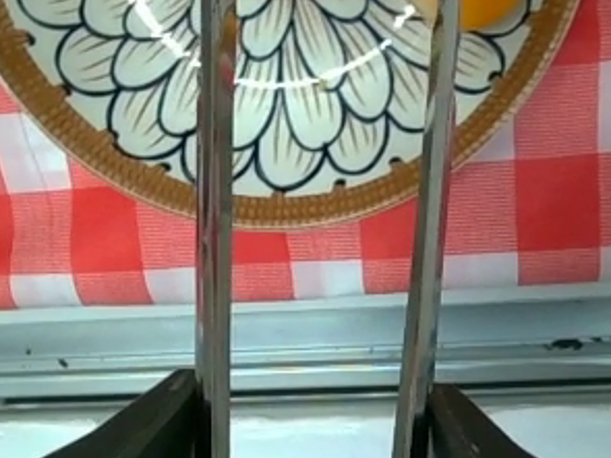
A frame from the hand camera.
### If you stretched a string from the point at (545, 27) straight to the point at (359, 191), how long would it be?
7.8 centimeters

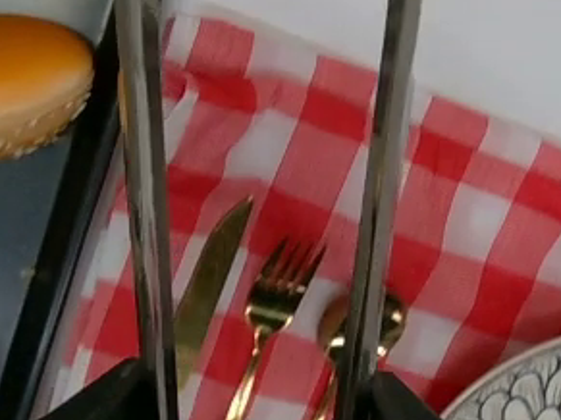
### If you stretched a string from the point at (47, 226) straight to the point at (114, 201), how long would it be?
3.3 centimeters

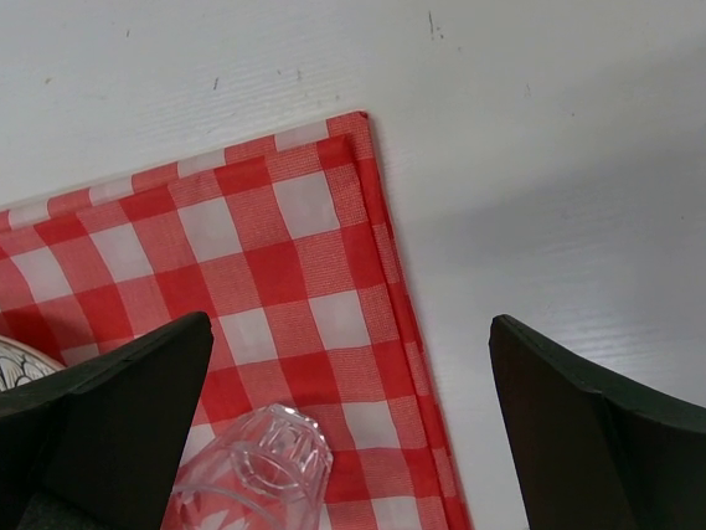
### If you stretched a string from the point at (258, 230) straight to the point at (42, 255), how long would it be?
13.5 centimeters

